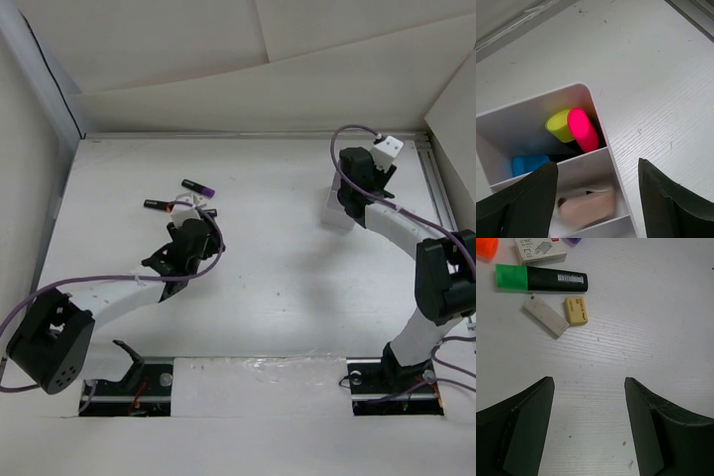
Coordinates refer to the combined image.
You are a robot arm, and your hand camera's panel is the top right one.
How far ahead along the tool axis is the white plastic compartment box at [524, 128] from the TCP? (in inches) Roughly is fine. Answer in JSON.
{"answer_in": 2}

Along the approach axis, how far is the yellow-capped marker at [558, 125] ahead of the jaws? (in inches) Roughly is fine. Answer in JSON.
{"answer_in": 2}

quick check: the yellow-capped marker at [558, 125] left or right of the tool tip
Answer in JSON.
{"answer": "left"}

